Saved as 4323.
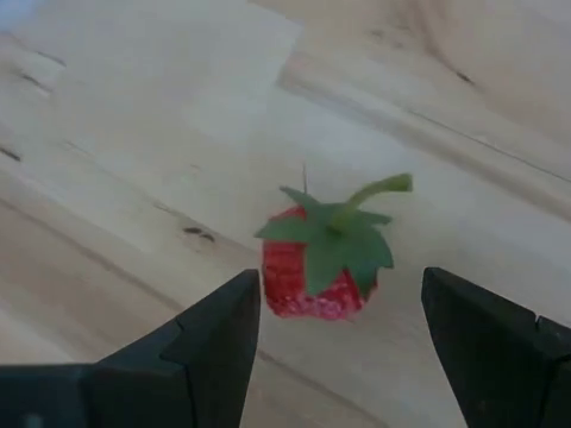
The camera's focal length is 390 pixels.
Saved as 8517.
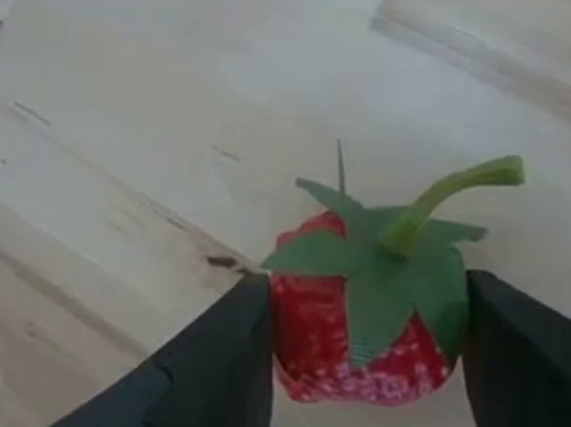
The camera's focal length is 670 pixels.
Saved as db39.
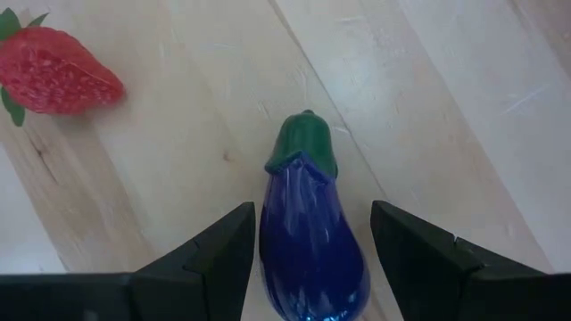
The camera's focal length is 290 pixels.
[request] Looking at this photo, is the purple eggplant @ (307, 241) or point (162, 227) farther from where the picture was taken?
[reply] point (162, 227)
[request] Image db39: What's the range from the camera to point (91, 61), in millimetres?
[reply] about 111 mm
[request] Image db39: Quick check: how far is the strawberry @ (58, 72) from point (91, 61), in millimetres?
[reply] about 13 mm
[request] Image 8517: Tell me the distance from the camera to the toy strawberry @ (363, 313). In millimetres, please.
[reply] about 91 mm
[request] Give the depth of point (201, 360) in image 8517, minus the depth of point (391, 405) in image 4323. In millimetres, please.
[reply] -38 mm
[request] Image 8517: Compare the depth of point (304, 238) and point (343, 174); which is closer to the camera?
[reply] point (304, 238)
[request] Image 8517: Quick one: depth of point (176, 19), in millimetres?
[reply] about 133 mm
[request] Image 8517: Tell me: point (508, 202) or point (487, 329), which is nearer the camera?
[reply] point (487, 329)
